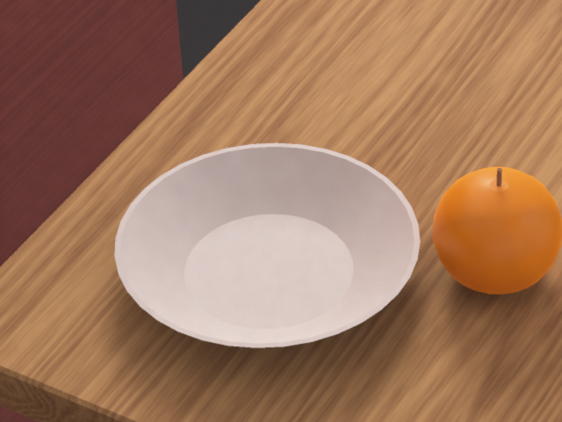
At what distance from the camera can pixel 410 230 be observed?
1082mm

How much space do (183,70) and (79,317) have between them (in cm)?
132.9

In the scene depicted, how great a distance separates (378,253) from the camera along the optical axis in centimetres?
108.8

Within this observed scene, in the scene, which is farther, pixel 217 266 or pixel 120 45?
pixel 120 45

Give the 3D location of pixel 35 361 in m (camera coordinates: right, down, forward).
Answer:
(-0.121, 0.074, 1.056)

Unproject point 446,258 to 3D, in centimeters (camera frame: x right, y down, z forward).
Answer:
(8.2, 2.4, 105.8)

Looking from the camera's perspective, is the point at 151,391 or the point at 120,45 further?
the point at 120,45

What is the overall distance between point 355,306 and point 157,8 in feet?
2.886

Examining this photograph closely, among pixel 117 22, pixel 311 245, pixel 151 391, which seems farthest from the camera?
pixel 117 22

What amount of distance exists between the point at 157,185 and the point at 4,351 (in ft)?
0.402

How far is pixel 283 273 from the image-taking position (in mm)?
1091

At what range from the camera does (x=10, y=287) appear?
109.7 cm

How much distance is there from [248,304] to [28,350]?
11.1 cm

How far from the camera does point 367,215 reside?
3.634 feet

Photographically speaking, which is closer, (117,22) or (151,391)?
(151,391)

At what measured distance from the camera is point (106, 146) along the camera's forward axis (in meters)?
1.893

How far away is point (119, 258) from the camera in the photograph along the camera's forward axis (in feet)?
3.523

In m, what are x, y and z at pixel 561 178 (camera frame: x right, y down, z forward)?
(0.150, -0.017, 1.144)

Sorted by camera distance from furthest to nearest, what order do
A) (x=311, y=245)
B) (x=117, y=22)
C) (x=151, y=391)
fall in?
(x=117, y=22), (x=311, y=245), (x=151, y=391)

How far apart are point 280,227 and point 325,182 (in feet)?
0.112

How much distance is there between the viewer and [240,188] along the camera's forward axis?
3.708ft

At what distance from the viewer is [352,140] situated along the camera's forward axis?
1.176 m

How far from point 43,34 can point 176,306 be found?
718 mm
